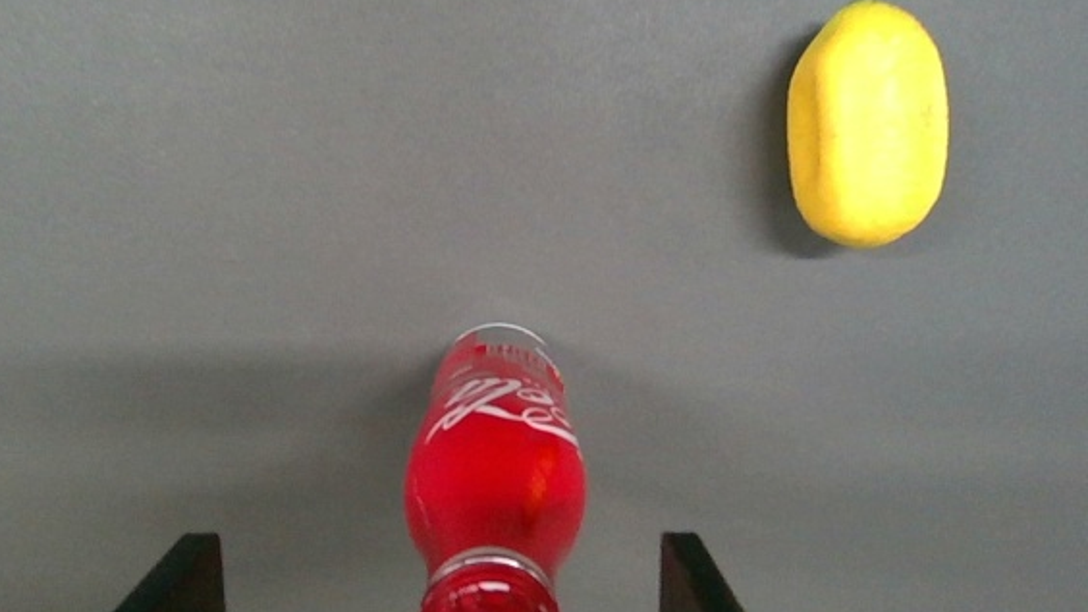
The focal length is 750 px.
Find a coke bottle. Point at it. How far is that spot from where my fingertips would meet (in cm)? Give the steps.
Where the fingertips would meet: at (432, 548), depth ~ 15.5 cm
Coke bottle: at (494, 473), depth ~ 17.4 cm
Forward = object depth - fingertip depth = 17.4 - 15.5 = 1.9 cm
Right of the fingertips ~ 1.3 cm
Down from the fingertips ~ -1.1 cm
Distance = sqrt(forward**2 + right**2 + down**2) = sqrt(1.9**2 + 1.3**2 + (-1.1)**2) = 2.6 cm
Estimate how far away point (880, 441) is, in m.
0.31
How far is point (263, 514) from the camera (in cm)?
32.2
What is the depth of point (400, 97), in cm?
29.4
